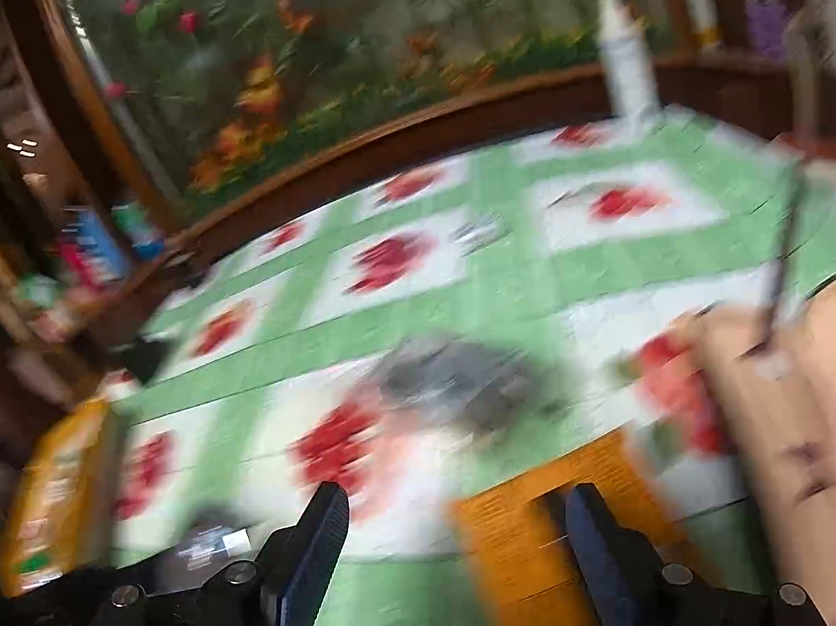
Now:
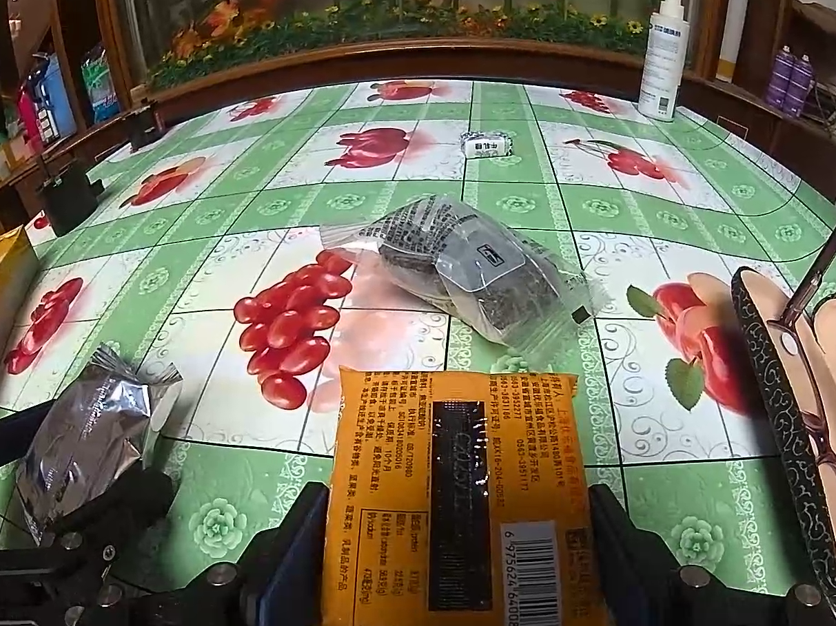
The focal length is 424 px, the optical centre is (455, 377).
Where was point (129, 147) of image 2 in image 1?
[185, 290]
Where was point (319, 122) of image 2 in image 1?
[338, 242]
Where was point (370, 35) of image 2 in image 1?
[374, 120]
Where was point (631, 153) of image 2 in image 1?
[620, 188]
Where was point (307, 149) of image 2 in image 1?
[332, 276]
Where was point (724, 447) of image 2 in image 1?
[707, 499]
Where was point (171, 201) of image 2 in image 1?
[230, 349]
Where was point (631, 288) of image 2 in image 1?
[618, 354]
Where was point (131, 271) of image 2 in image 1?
[211, 423]
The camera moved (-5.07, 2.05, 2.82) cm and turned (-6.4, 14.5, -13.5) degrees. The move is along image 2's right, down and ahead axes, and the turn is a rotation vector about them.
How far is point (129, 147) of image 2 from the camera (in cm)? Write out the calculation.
Same point in image 1: (185, 290)
Lens distortion: too large to triangulate
Depth: about 41.4 cm
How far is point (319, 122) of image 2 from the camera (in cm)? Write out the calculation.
Same point in image 1: (338, 242)
Lens distortion: too large to triangulate
Depth: about 34.9 cm
